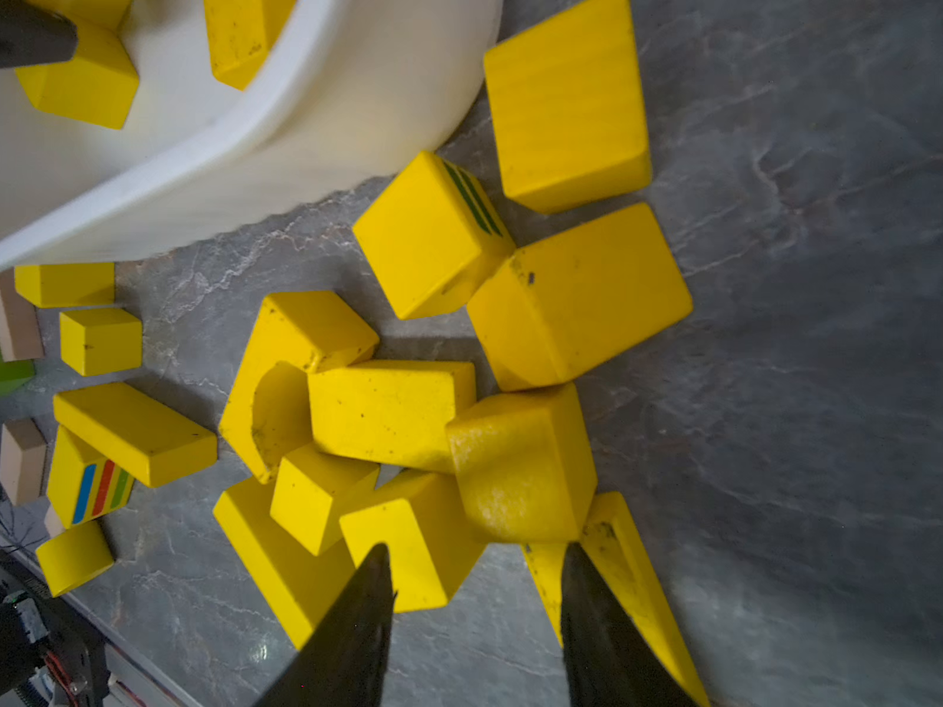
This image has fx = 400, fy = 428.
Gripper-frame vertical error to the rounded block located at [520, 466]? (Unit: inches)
Up by 0.9 in
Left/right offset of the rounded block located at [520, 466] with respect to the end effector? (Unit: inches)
Right by 0.4 in
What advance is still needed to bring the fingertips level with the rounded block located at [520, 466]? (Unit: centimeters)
1.0 cm
